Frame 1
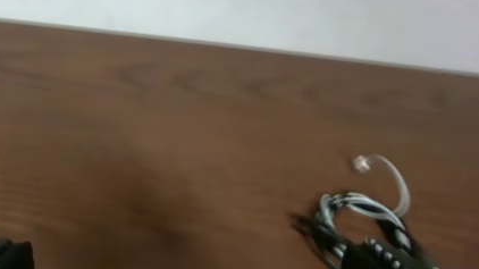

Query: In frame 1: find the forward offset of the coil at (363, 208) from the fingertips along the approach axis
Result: 0.282 m
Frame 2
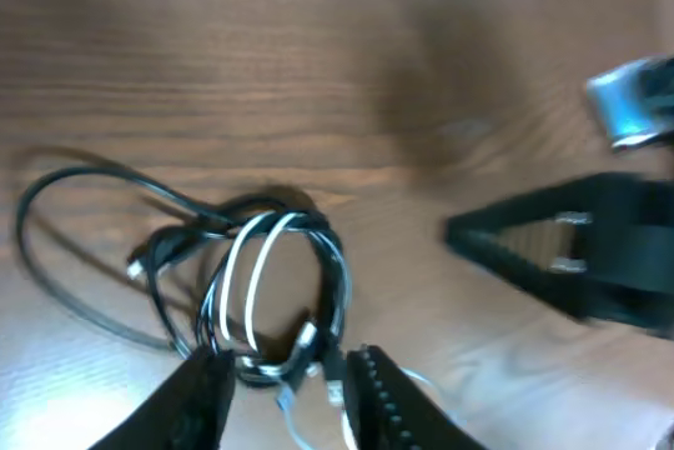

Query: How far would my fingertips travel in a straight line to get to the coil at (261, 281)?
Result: 0.175 m
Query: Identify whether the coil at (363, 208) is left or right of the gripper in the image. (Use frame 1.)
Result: right
